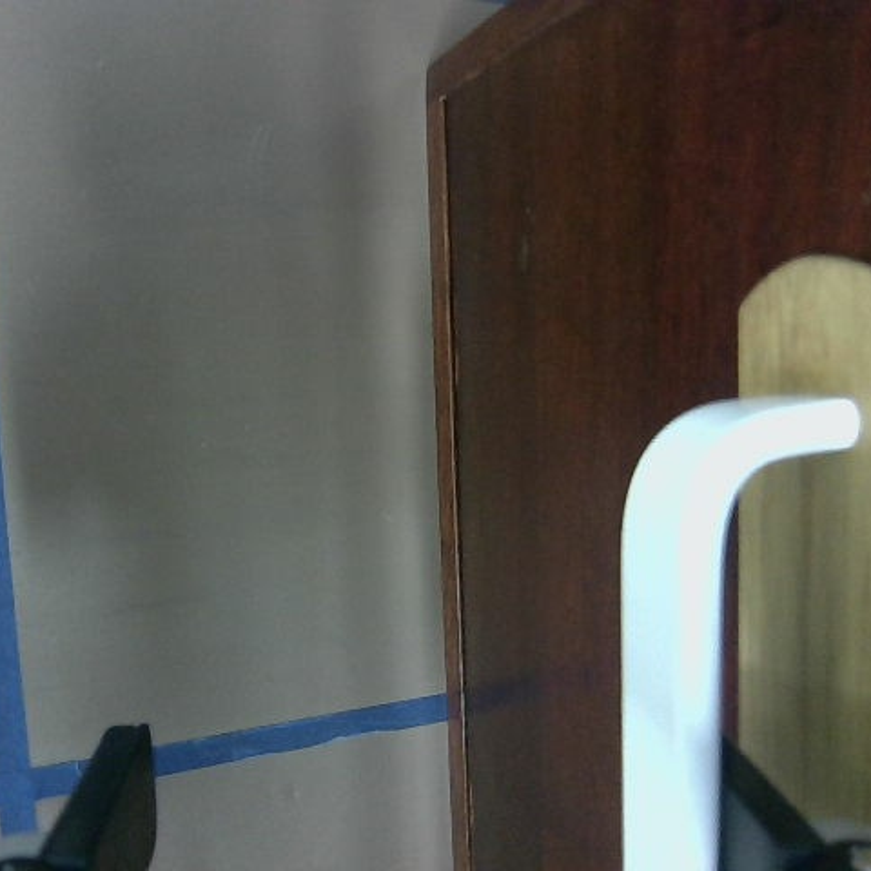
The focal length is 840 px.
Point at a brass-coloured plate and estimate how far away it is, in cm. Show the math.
Position in the image: (821, 545)
Endpoints: (824, 256), (824, 821)
Span in the image = 821 - 256 = 565 px
Physical span ≈ 9.0 cm
Distance = focal length * physical span / span in the image = 840 * 9.0 / 565 = 13.4 cm
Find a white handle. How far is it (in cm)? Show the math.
Position in the image: (675, 616)
Endpoints: (622, 829), (765, 397)
Span in the image = sqrt((765 - 622)^2 + (829 - 397)^2) = 455 px
Physical span ≈ 7.3 cm
Distance = focal length * physical span / span in the image = 840 * 7.3 / 455 = 13.5 cm
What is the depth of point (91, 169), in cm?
24.0
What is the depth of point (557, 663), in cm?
22.4
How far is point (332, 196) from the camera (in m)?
0.26
